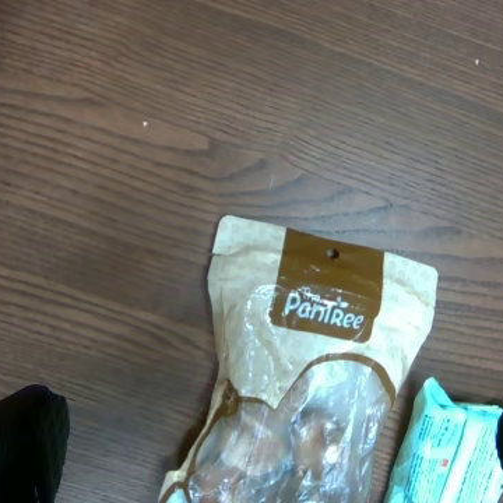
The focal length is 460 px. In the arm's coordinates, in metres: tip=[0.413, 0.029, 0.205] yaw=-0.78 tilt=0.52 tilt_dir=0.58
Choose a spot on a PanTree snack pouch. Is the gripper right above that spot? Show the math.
PanTree snack pouch: pixel (324, 302)
Spot straight below the gripper: (240, 322)
Gap right in the image ≈ 0.052 m
Gap up in the image ≈ 0.012 m
Image right, in the arm's axes = (cos(yaw), sin(yaw)) = (cos(-0.78), sin(-0.78)) = (0.711, -0.703)
Image up, in the arm's axes = (-sin(yaw), cos(yaw)) = (0.703, 0.711)
Move = gap right × image right + gap up × image up = 0.052 × (0.711, -0.703) + 0.012 × (0.703, 0.711) = (0.045, -0.028) m
New position = tip + move = (0.413, 0.029) + (0.045, -0.028) = (0.458, 0.001) m
Length of the move = √(0.045² + (-0.028)²) = 0.053 m
Lined up (within 0.02 m)? 0.053 ≥ 0.02, so no
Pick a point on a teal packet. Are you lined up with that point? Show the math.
Teal packet: pixel (449, 470)
Spot straight below the gripper: (240, 322)
Gap right in the image ≈ 0.135 m
Gap up in the image ≈ -0.094 m
Image right, in the arm's axes = (cos(yaw), sin(yaw)) = (cos(-0.78), sin(-0.78)) = (0.711, -0.703)
Image up, in the arm's axes = (-sin(yaw), cos(yaw)) = (0.703, 0.711)
Move = gap right × image right + gap up × image up = 0.135 × (0.711, -0.703) + (-0.094) × (0.703, 0.711) = (0.030, -0.162) m
New position = tip + move = (0.413, 0.029) + (0.030, -0.162) = (0.443, -0.133) m
Length of the move = √(0.030² + (-0.162)²) = 0.165 m
Lined up (within 0.02 m)? 0.165 ≥ 0.02, so no
